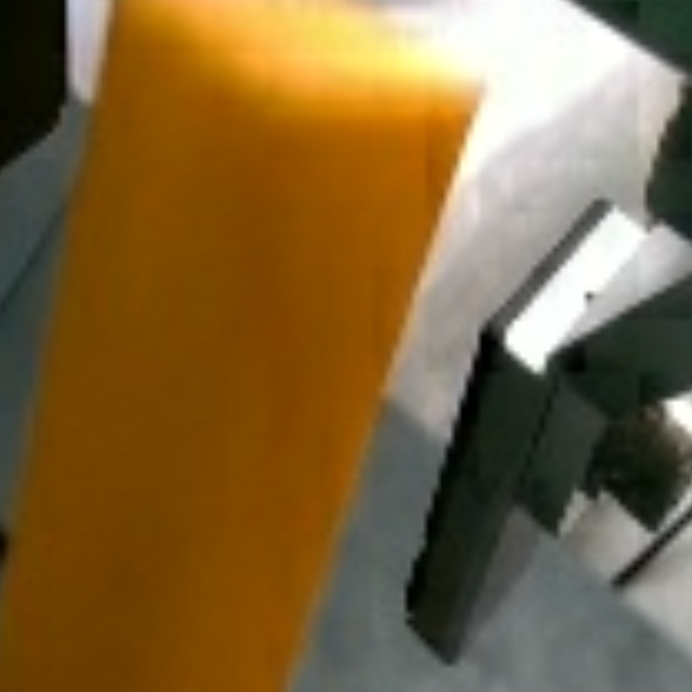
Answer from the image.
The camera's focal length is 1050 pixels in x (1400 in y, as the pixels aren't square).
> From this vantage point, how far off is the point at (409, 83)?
The point at (409, 83) sits about 0.147 metres away.
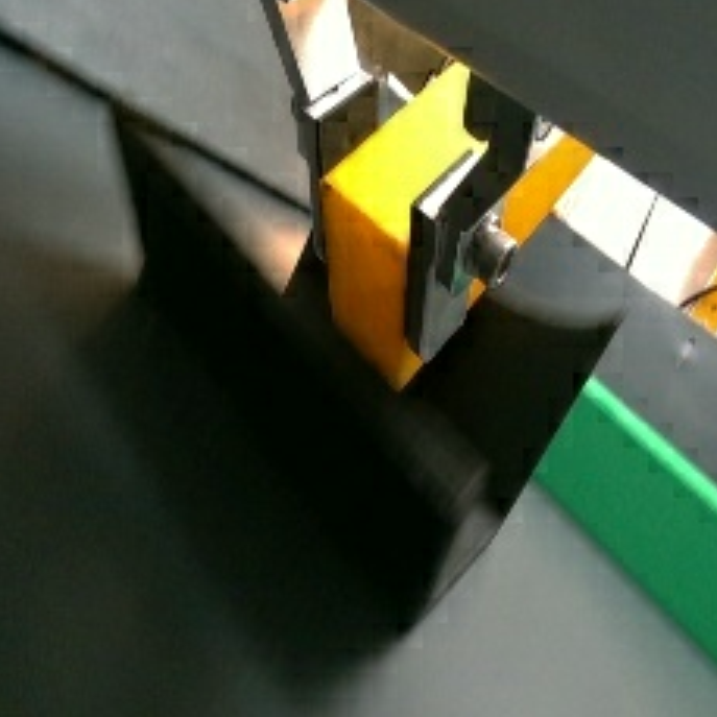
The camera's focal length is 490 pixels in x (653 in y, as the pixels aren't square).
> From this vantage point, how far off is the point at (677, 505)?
The point at (677, 505) sits about 0.244 metres away.
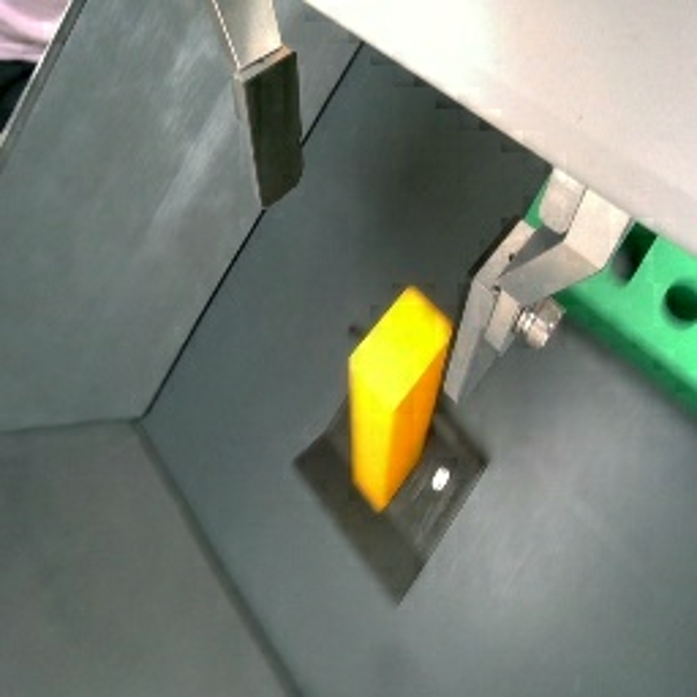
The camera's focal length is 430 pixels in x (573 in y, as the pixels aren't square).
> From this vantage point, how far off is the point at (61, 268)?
The point at (61, 268) sits about 0.416 metres away.
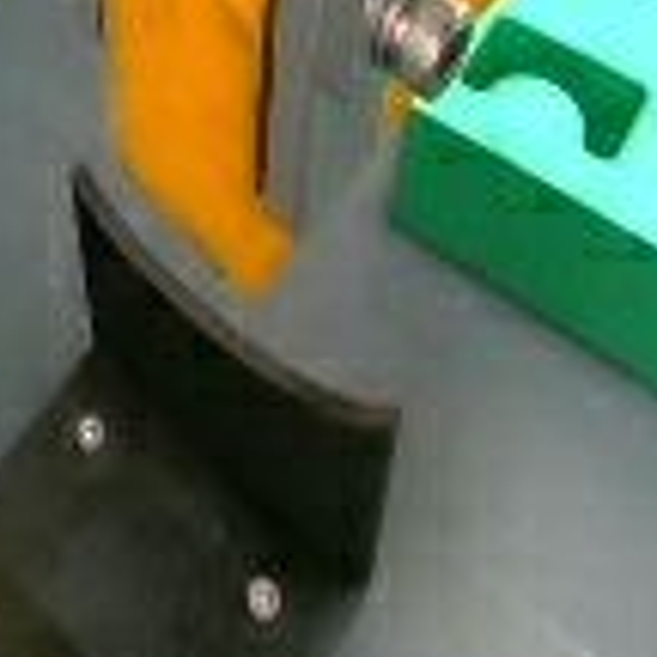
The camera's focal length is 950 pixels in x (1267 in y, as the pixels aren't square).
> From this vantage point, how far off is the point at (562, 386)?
The point at (562, 386) sits about 0.366 metres away.
